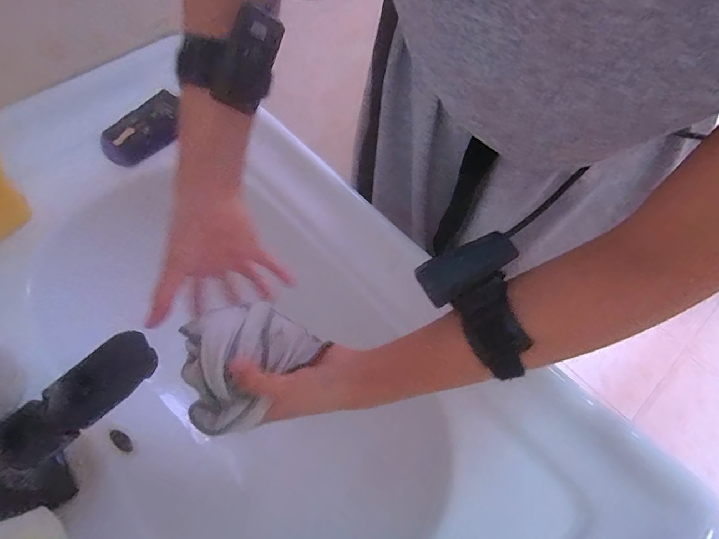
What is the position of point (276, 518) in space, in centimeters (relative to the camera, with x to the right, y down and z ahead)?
(-7.6, 22.9, 37.8)

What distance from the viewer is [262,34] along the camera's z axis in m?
0.291

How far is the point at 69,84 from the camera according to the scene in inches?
21.29

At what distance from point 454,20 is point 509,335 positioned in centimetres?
18.7

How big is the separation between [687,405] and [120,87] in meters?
1.449

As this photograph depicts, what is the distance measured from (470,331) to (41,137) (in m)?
0.573

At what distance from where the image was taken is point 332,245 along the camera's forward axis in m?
0.439

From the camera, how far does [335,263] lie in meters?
0.438

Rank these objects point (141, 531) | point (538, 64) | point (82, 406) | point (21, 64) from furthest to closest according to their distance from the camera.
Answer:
point (21, 64) → point (141, 531) → point (82, 406) → point (538, 64)

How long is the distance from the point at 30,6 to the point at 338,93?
556 mm

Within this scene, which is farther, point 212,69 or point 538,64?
point 212,69

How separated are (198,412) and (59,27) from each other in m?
0.493

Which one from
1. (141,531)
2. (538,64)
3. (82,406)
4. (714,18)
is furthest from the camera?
(141,531)

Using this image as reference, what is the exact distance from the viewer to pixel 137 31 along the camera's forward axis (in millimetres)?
545

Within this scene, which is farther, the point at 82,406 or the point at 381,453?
the point at 381,453

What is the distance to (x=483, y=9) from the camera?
19.1 centimetres

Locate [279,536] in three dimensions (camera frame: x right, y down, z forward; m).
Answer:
(-0.071, 0.239, 0.367)

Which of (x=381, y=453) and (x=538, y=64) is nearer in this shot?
(x=538, y=64)

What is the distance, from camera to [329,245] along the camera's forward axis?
439 mm

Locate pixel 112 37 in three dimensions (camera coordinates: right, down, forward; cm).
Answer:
(-31.9, -30.0, 53.3)

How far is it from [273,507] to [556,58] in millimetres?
410

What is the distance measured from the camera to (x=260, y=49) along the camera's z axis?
0.958ft

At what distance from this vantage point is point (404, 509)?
14.19 inches
